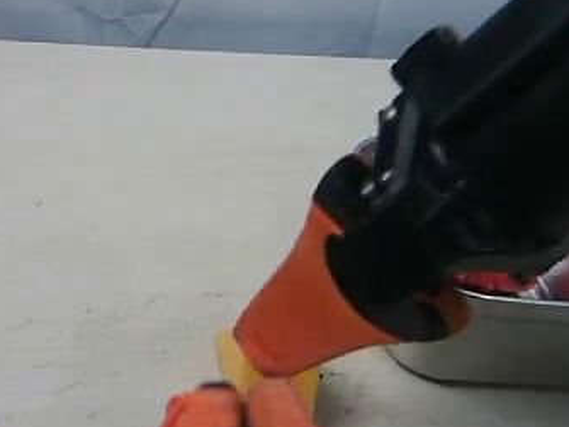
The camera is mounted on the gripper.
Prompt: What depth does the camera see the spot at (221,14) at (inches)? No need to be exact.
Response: 29

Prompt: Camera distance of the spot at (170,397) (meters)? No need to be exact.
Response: 0.37

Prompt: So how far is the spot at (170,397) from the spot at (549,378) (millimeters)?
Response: 183

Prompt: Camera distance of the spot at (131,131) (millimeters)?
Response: 566

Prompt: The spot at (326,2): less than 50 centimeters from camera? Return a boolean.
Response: false

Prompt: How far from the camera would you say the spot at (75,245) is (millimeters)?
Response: 447

